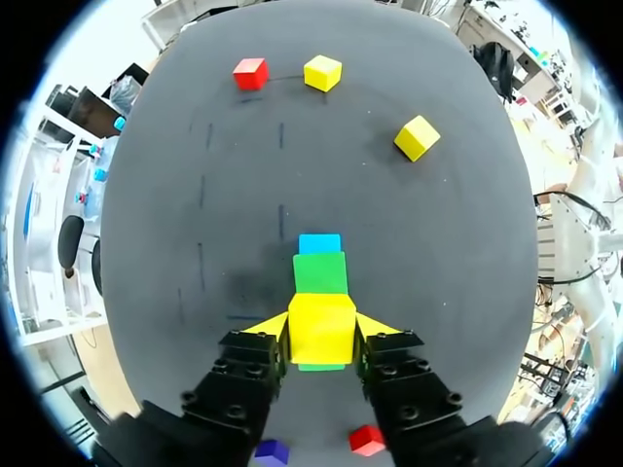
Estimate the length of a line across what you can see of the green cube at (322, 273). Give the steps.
Physical size: about 2.9 cm
Edges: (295, 275), (345, 272)
Apparent size = sqrt((345 - 295)^2 + (275 - 272)^2) = 50 px
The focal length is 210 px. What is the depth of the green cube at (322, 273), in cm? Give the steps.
Distance = focal length * physical size / apparent size = 210 * 2.9 / 50 = 12.2 cm
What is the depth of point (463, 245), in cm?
18.0
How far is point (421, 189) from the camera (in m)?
0.183
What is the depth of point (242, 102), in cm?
18.7
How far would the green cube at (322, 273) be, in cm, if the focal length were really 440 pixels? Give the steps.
Distance = focal length * physical size / apparent size = 440 * 2.9 / 50 = 25.5 cm
